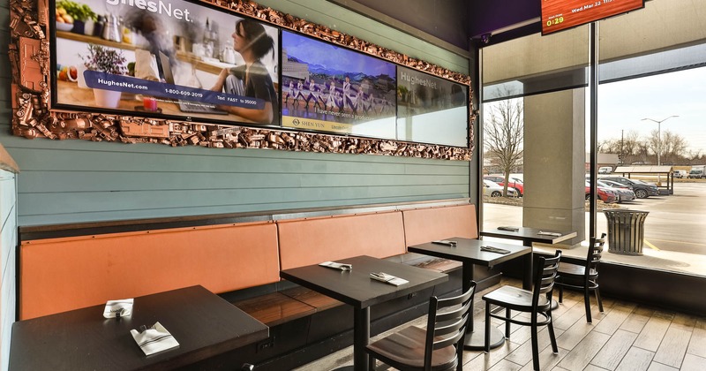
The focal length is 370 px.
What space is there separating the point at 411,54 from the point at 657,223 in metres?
3.73

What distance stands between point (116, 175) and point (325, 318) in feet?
6.19

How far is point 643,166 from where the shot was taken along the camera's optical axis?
470cm

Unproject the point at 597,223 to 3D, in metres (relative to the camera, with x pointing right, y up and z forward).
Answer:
(3.17, -0.50, 4.82)

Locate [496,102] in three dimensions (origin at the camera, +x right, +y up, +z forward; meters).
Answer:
(2.21, 1.28, 5.74)

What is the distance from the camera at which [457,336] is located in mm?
2070

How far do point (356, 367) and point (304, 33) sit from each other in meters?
2.87

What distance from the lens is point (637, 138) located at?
184 inches

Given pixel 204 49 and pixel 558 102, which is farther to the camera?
pixel 558 102

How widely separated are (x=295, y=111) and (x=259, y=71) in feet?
1.57

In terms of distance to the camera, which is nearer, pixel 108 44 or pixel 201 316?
pixel 201 316

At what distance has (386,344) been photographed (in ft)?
7.34

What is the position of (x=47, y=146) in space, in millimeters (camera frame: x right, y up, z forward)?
(-1862, 239, 2270)

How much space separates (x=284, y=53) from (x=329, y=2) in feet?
2.84

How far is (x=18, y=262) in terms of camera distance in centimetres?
209

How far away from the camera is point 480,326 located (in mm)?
3703

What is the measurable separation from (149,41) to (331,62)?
5.58ft

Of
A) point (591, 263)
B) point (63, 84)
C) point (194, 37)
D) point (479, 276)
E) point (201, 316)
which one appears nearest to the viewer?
point (201, 316)

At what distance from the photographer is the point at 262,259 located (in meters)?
3.04

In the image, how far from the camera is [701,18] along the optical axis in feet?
13.3

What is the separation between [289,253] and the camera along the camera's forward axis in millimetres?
3225

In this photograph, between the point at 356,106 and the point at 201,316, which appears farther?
the point at 356,106

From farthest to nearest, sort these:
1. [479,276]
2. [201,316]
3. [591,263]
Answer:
[479,276] → [591,263] → [201,316]
